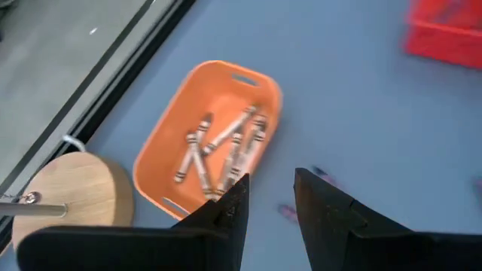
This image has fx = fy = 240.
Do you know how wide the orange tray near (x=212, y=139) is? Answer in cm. About 10.8 cm
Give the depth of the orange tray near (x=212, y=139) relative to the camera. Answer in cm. About 29.2 cm
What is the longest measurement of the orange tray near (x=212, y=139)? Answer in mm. About 156 mm
